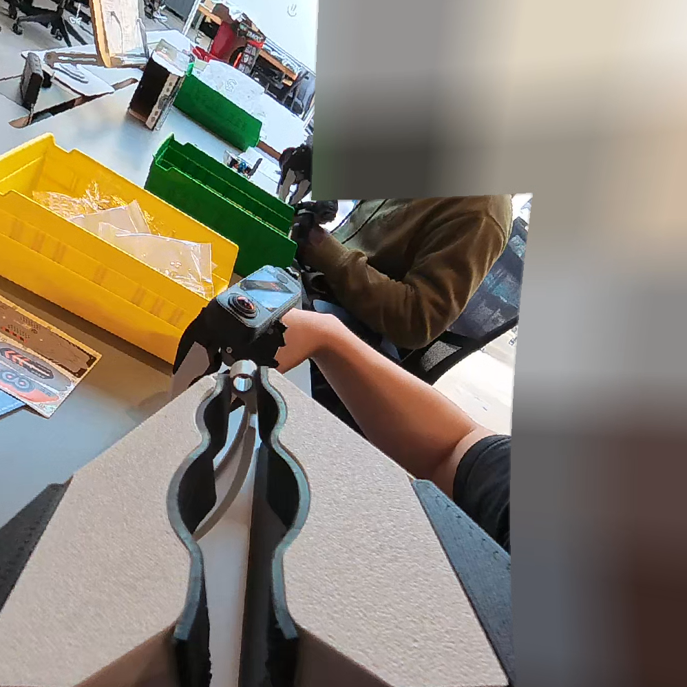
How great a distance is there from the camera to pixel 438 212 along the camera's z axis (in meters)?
1.268

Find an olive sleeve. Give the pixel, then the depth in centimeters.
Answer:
(417, 273), 123.1 centimeters

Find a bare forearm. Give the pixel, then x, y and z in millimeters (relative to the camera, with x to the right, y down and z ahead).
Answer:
[374,395], at (26, 63, 580)

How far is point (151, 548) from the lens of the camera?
2.95 inches

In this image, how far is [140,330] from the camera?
0.618 meters

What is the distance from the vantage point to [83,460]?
0.444 metres

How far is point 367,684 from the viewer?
0.060 m

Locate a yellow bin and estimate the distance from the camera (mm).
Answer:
(45, 238), 554 mm

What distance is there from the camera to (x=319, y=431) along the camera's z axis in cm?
10.8
